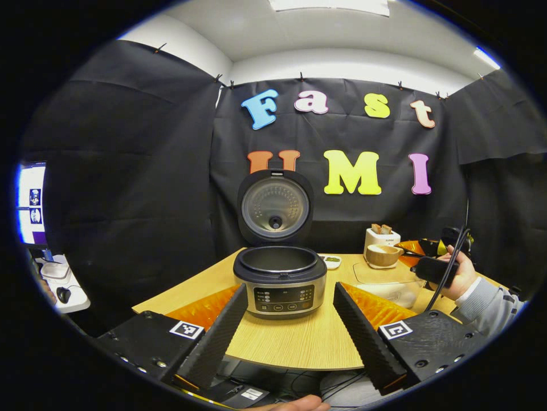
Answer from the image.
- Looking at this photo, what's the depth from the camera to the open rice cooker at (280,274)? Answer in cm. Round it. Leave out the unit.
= 35
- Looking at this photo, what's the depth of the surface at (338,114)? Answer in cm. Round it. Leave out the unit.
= 95
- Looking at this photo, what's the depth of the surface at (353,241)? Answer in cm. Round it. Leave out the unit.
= 91
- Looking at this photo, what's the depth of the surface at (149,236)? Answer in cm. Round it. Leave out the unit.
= 73
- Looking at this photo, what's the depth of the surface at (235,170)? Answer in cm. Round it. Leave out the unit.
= 106
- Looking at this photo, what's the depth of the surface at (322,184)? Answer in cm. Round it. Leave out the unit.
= 96
